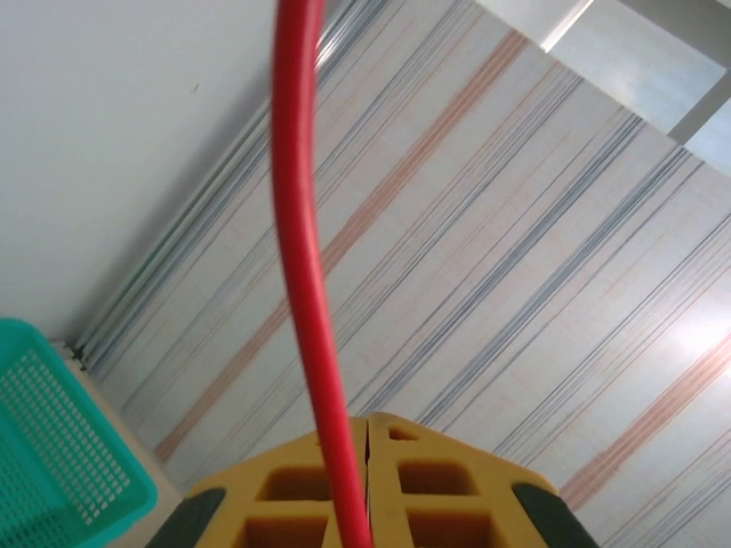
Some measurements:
estimated depth of pixel 29,259 = 70 centimeters
pixel 210,103 camera distance = 75 centimeters
straight-line distance pixel 555,265 to pixel 63,460 = 76 centimeters
depth of pixel 63,460 = 60 centimeters
